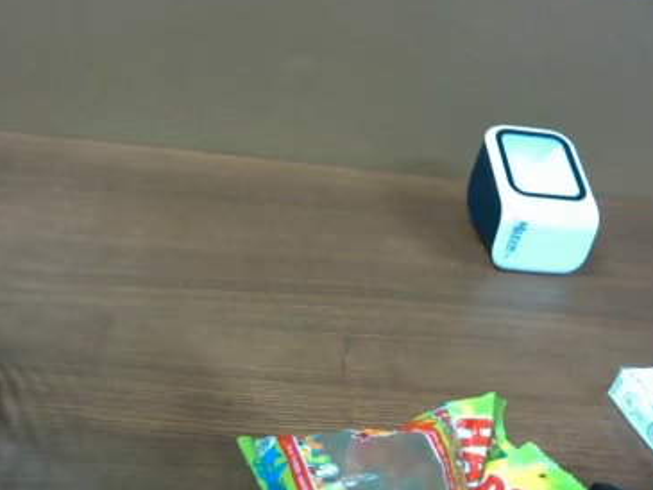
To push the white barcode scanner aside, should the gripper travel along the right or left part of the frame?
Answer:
Right.
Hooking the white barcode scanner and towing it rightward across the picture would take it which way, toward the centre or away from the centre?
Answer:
Away from the centre.
